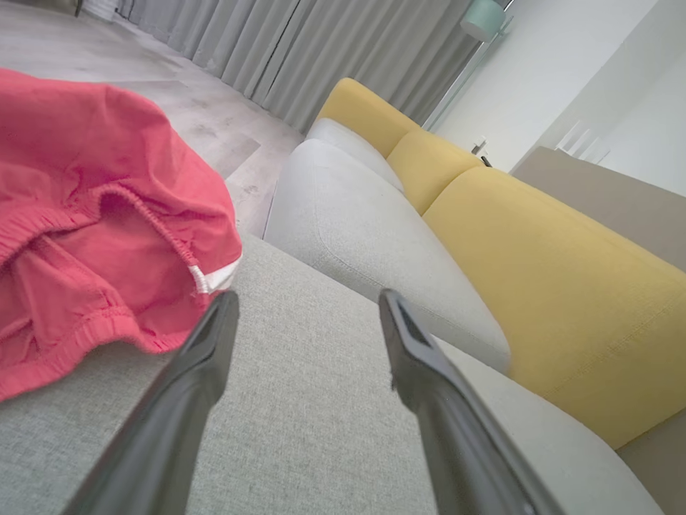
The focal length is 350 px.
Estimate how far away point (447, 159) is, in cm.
175.9
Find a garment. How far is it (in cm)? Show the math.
Pixel: (13, 215)
Edge pixels: (45, 79), (45, 384)
Size in the image = 384 − 79 = 305 px
True size ≈ 14.7 cm
Depth = focal length × true size ÷ size in the image = 350 × 14.7 ÷ 305 = 16.9 cm
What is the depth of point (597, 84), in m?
1.551
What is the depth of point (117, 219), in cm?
20.7
